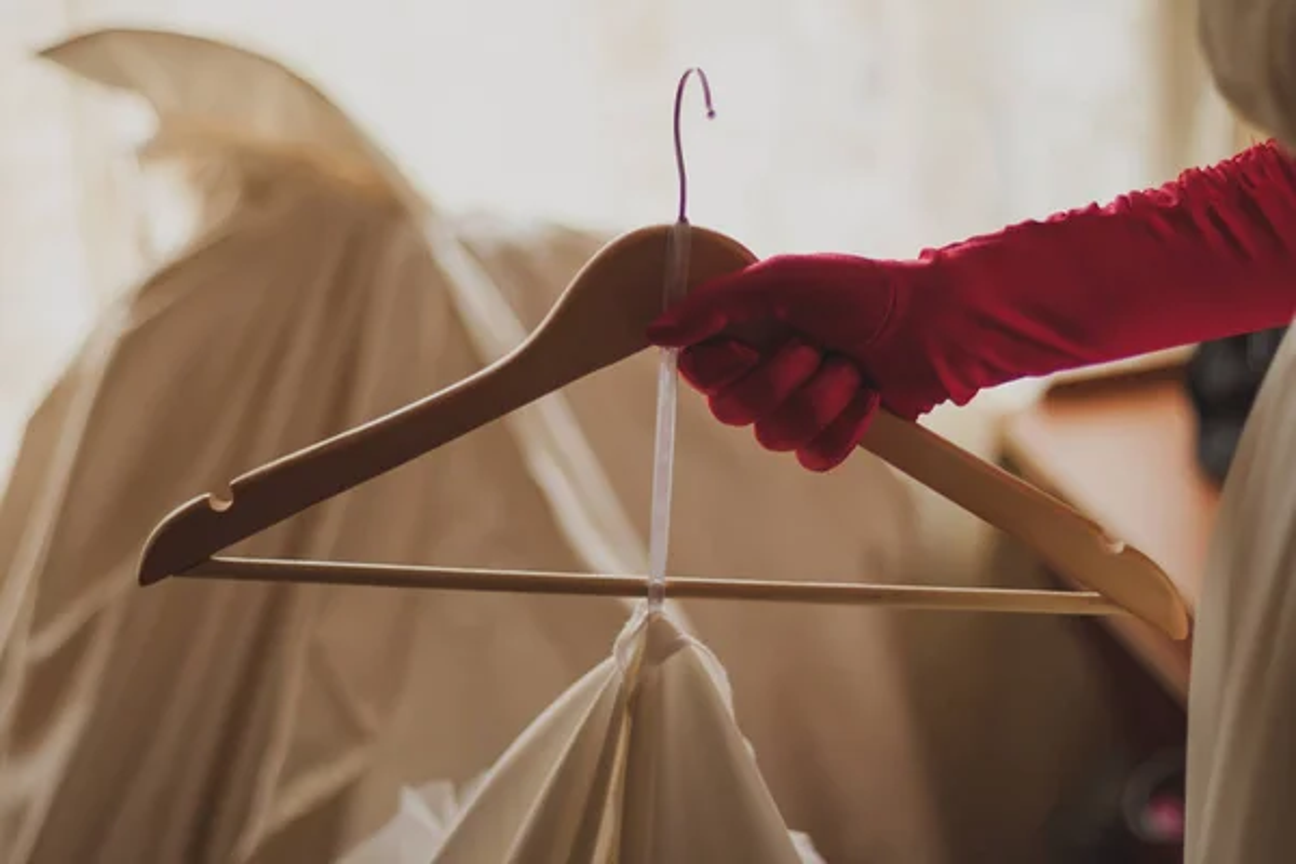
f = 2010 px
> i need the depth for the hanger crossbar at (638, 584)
86.7 cm
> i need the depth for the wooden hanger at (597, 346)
84.0 cm
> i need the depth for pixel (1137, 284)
86.6 cm
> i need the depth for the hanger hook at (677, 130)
85.0 cm
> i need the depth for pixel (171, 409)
120.4 cm
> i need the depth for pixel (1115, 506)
122.2 cm
